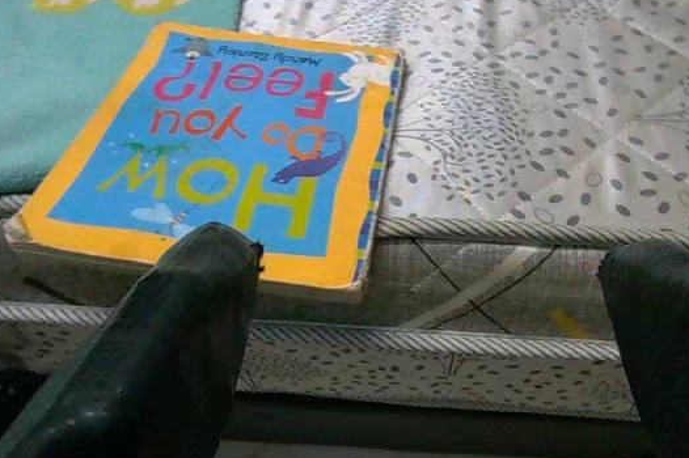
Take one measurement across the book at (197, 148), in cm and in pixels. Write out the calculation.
Real size ≈ 16.4 cm
Edges: (82, 131), (383, 177)
Size in pixels = sqrt((383 - 82)^2 + (177 - 131)^2) = 304 px
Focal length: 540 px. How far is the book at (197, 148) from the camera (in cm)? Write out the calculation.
Distance from the camera = focal length * real size / size in pixels = 540 * 16.4 / 304 = 29.1 cm
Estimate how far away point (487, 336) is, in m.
0.298
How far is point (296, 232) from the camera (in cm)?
25.6
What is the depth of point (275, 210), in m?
0.263
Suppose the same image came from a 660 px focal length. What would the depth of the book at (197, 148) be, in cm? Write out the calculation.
Distance from the camera = focal length * real size / size in pixels = 660 * 16.4 / 304 = 35.6 cm
